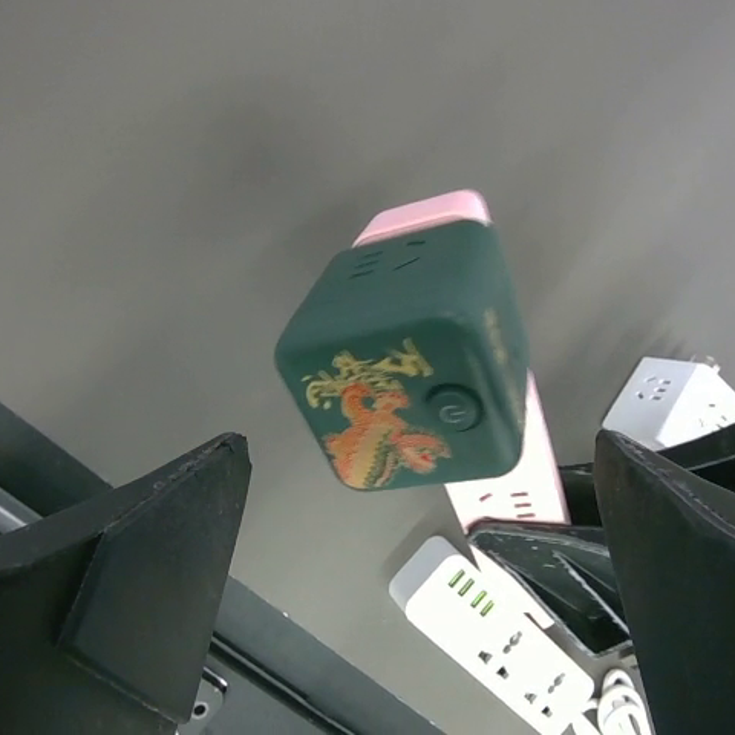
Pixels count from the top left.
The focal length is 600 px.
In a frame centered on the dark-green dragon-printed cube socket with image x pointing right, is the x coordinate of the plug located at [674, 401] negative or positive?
Positive.
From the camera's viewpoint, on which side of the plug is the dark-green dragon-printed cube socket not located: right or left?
Right.
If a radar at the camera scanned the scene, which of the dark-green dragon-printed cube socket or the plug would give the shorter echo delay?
The dark-green dragon-printed cube socket.
